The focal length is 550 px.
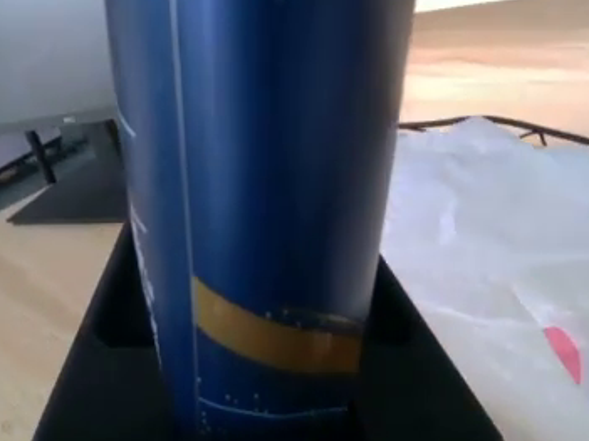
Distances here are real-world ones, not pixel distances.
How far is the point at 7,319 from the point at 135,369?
48.2 centimetres

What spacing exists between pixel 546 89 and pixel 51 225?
0.538m

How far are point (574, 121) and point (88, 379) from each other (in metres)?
0.488

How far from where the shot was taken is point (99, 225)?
0.602 metres

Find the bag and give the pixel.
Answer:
[566,285]

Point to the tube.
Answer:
(249, 138)

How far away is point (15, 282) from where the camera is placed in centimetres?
53.8

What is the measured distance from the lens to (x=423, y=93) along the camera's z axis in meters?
0.541

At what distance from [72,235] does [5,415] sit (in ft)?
0.857

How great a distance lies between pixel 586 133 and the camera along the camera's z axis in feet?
1.571

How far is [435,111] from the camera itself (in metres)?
0.545

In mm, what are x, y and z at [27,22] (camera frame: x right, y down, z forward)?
(-311, -233, 590)

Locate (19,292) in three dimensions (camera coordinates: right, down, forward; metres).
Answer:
(-0.279, 0.074, 0.519)

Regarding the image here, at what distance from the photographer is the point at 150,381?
2.86 inches

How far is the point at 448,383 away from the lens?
0.079 metres

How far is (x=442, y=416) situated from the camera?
74mm
